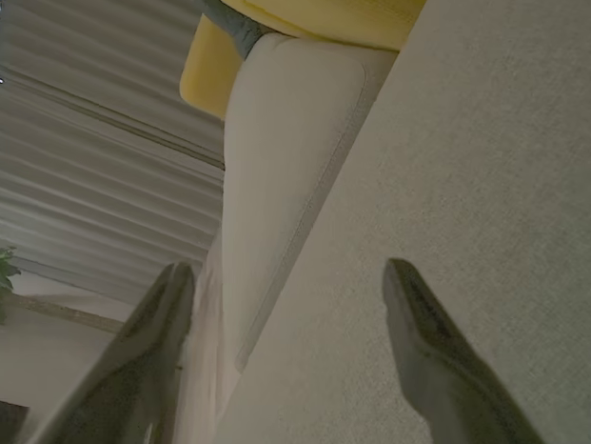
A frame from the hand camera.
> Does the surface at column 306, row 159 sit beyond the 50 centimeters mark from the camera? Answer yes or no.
Yes.
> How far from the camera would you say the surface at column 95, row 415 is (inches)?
About 2.7 inches.
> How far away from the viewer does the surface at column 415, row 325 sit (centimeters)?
About 8.6 centimeters.
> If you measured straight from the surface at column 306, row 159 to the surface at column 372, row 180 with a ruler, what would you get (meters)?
About 0.347 meters.
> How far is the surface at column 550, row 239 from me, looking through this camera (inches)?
About 7.3 inches.
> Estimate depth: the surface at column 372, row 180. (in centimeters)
About 35.3 centimeters.
